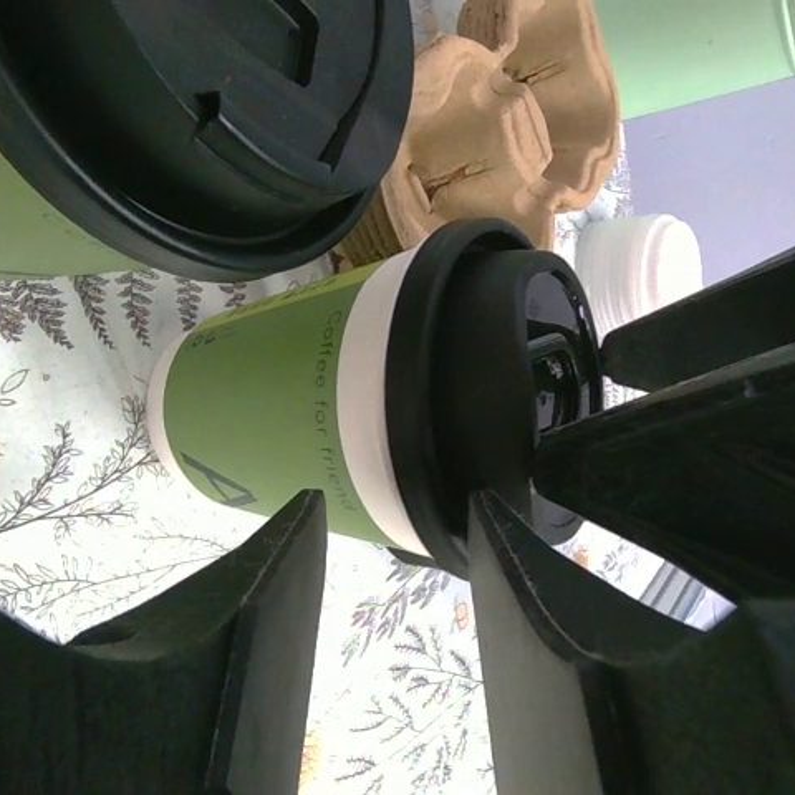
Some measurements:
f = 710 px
Input: If the wrist turned the camera away from the black plastic lid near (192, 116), would it be turning right or left?
Output: Right
Input: If the hand sits mid-frame, which side of it, left or right, has less room to spare because of the cup?
Output: Left
